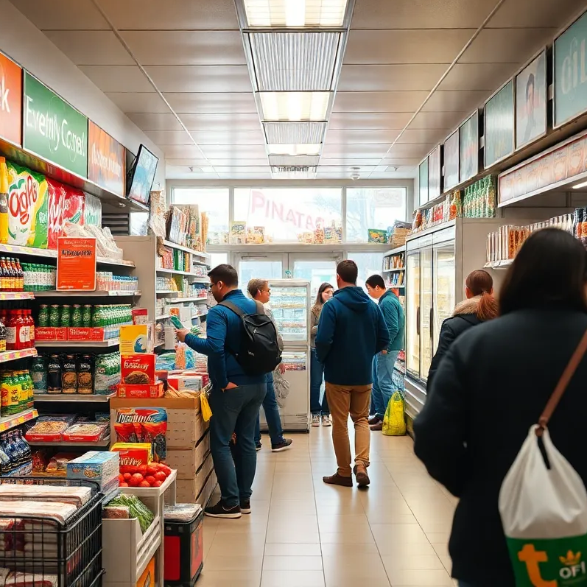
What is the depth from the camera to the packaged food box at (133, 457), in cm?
386.1
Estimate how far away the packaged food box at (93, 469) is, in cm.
322.5
